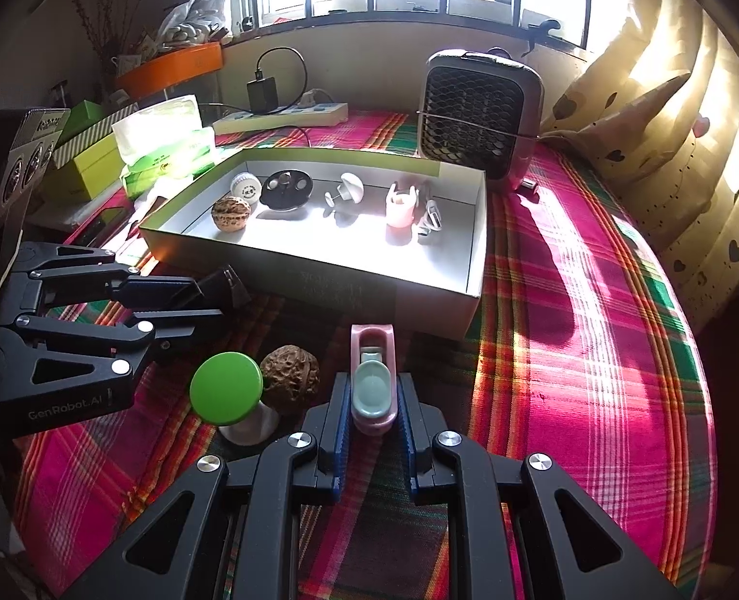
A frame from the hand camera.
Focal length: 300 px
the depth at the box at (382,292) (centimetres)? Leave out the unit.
14.2
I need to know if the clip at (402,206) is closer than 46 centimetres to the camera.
yes
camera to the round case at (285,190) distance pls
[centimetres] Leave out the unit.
23.1
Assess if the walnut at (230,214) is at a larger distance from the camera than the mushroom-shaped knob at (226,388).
yes
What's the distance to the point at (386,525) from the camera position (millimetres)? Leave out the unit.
95
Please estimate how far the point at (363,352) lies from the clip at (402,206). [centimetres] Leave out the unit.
12.6
